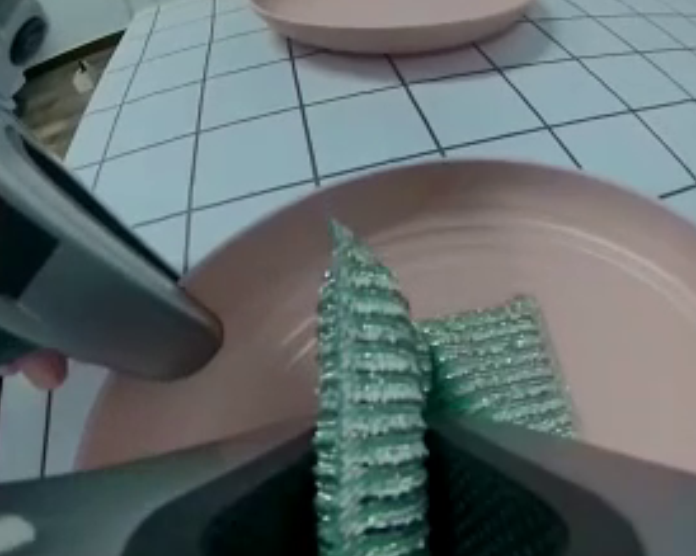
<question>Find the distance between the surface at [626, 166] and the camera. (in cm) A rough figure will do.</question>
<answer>17 centimeters</answer>
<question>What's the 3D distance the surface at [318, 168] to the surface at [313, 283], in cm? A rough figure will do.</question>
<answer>8 centimeters</answer>
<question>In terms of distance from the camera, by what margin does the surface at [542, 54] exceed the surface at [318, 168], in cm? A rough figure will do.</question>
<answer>3 centimeters</answer>
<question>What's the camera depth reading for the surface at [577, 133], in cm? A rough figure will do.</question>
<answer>19 centimeters</answer>
